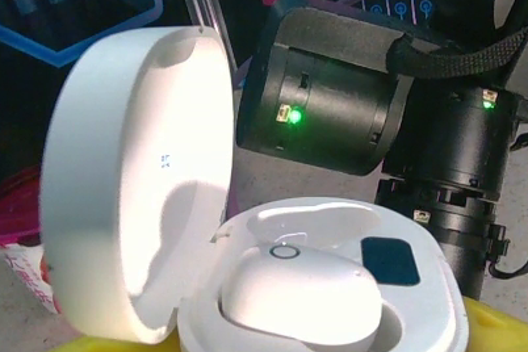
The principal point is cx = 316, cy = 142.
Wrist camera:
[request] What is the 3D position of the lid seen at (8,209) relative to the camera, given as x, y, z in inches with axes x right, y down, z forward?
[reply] (-9.3, 2.0, 15.3)
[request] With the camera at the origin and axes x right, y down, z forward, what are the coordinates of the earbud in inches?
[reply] (0.0, 0.7, 2.4)
